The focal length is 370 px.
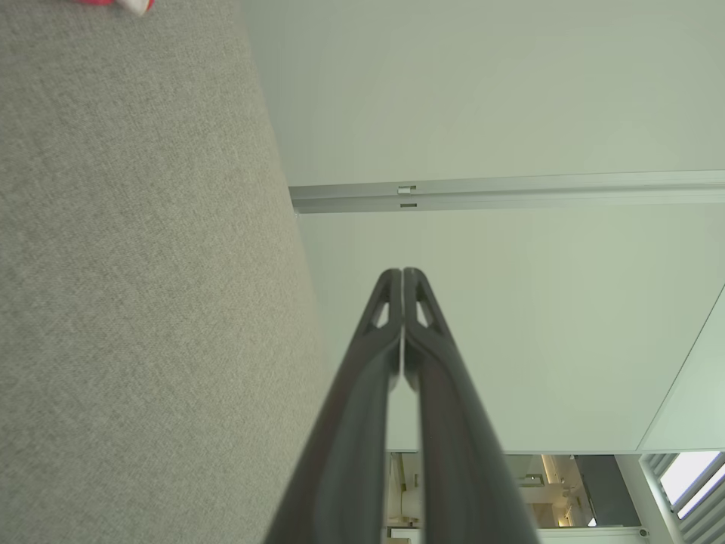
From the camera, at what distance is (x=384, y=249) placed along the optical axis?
2.733 ft

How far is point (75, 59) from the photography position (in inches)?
6.20

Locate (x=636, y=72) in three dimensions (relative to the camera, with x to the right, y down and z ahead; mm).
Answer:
(432, -316, 531)

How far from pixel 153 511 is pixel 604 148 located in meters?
0.763

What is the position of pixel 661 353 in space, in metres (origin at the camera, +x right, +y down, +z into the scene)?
(0.773, 0.211, 0.888)

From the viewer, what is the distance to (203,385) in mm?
247

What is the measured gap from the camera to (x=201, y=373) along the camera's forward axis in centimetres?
24.4

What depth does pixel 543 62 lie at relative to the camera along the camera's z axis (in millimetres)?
562

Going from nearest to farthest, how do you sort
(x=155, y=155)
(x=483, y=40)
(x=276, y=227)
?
1. (x=155, y=155)
2. (x=276, y=227)
3. (x=483, y=40)

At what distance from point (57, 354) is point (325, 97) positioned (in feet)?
1.986

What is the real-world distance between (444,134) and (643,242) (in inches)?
18.86

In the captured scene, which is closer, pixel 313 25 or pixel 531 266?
pixel 313 25

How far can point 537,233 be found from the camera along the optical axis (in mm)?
752

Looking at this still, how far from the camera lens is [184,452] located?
22.9 cm

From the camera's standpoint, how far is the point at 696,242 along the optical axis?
0.702 m

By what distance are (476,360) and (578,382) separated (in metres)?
0.308

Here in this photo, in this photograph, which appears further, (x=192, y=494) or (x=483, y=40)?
(x=483, y=40)
